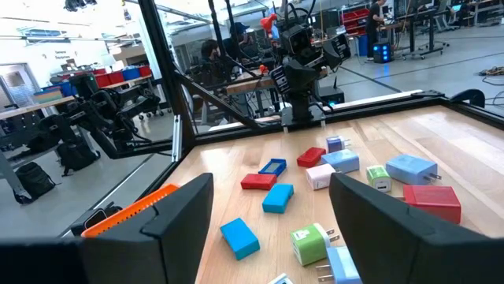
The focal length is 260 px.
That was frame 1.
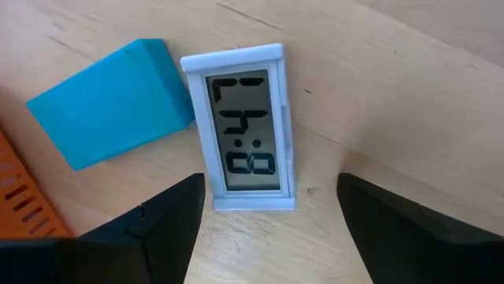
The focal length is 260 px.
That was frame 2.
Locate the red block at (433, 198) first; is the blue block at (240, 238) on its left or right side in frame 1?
left
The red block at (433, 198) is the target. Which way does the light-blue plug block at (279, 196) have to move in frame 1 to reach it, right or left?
right
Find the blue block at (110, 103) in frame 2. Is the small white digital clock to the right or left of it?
right
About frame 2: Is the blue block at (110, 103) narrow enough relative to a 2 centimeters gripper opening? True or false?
false
